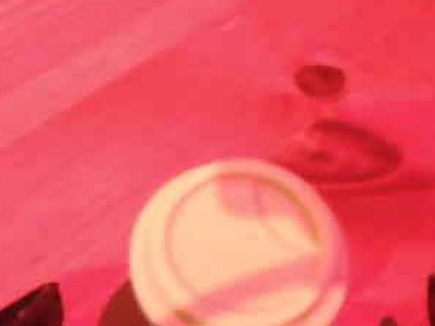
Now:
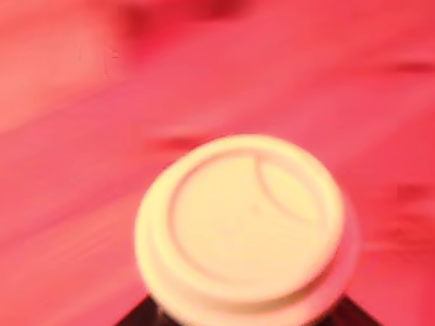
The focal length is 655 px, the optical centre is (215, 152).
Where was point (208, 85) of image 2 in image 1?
out of view
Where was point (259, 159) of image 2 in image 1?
moved
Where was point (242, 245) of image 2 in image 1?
moved
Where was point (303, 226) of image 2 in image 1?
moved
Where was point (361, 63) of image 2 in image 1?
out of view
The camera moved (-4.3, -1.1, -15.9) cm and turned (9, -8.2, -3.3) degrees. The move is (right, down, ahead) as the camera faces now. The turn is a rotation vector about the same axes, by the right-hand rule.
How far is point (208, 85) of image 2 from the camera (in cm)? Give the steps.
In image 1: out of view, so can't triangulate
Depth ≈ 40.7 cm
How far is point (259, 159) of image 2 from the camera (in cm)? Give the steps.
In image 1: it moved, so can't triangulate
Depth ≈ 11.3 cm
